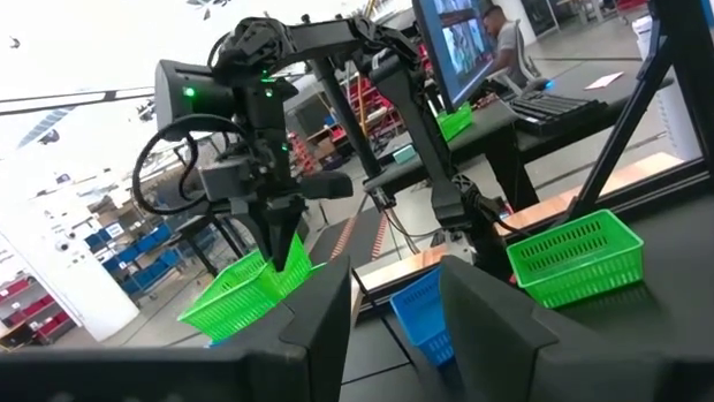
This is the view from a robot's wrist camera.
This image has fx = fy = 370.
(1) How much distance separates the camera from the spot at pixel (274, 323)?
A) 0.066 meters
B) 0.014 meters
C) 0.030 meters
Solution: A
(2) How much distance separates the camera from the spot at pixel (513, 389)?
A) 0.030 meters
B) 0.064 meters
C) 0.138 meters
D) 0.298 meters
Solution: B
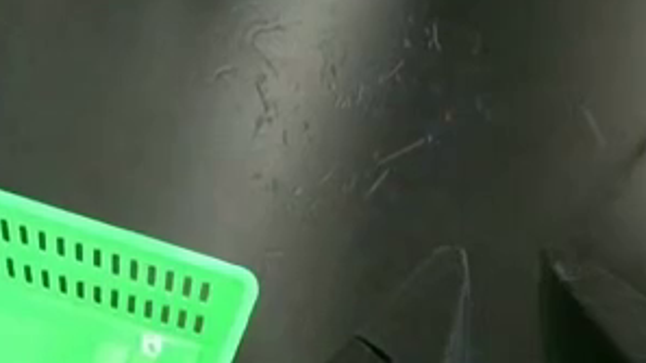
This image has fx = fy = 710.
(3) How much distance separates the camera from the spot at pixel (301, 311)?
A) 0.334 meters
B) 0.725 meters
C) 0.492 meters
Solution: A
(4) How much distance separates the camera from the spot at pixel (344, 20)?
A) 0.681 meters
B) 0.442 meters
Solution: B
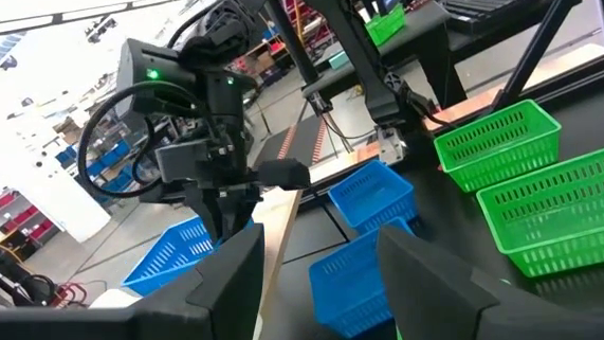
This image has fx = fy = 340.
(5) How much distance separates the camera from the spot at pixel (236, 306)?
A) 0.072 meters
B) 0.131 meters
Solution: A
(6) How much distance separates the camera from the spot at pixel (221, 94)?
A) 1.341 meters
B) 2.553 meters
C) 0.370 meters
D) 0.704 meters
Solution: C
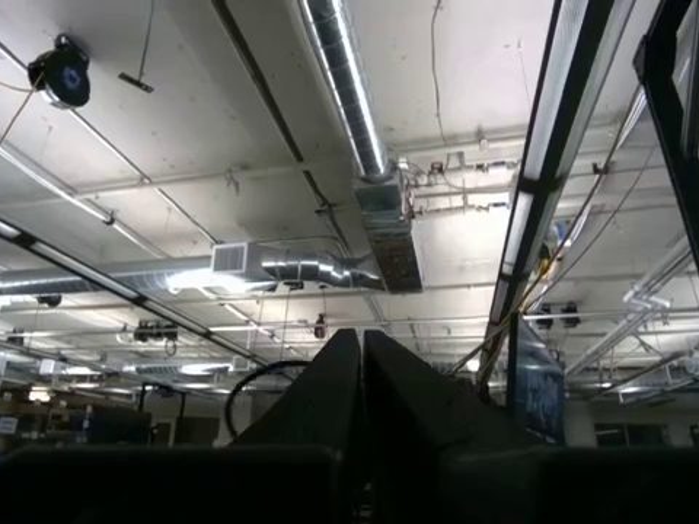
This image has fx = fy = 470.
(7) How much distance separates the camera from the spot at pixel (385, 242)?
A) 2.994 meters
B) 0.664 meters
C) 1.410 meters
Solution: A
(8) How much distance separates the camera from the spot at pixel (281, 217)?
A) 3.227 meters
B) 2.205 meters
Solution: A
